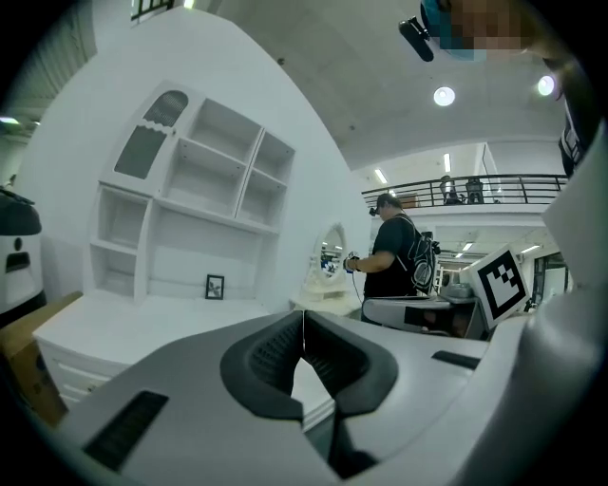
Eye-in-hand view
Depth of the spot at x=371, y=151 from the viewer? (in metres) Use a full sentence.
The camera is separated from the spot at x=371, y=151 by 4.231m.
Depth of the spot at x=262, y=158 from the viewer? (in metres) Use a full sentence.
The camera is separated from the spot at x=262, y=158 by 1.077m.
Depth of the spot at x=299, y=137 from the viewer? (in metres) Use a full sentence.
The camera is separated from the spot at x=299, y=137 by 1.357m.
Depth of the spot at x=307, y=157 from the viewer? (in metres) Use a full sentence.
The camera is separated from the spot at x=307, y=157 by 1.437m.
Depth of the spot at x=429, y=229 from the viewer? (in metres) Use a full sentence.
The camera is separated from the spot at x=429, y=229 by 3.434m.
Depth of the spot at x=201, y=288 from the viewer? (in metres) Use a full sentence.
The camera is separated from the spot at x=201, y=288 by 0.811m.
